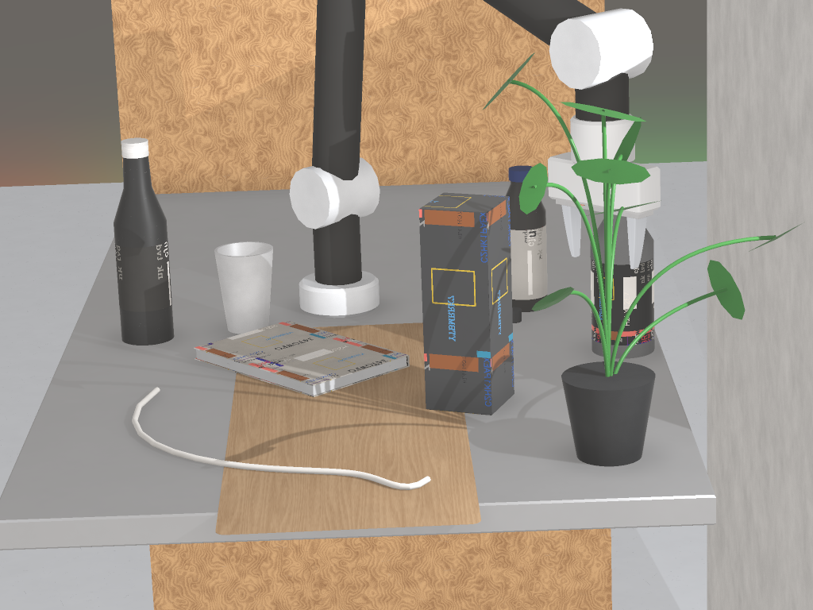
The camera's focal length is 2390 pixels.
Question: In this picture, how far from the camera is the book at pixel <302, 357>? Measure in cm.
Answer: 261 cm

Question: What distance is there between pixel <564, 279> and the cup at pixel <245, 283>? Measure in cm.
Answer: 42 cm

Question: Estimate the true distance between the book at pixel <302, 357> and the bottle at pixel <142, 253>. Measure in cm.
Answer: 23 cm

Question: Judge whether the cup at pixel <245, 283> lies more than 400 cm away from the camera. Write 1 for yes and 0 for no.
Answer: 0

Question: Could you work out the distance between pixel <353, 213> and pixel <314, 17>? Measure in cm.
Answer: 65 cm

